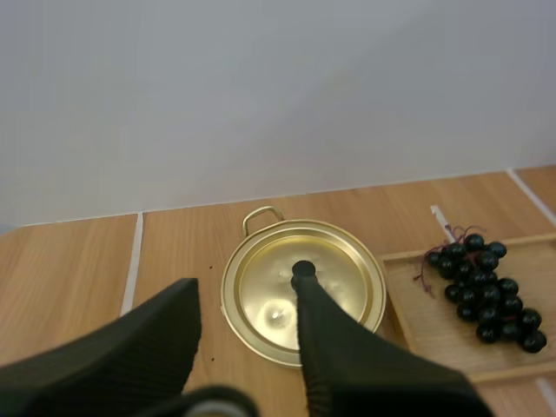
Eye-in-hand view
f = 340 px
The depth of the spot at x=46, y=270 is 0.456 m.
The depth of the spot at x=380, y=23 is 0.365 m.
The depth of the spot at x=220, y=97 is 0.404 m.
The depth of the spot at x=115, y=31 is 0.332 m.
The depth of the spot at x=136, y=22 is 0.329 m.
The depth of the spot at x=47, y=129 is 0.401 m.
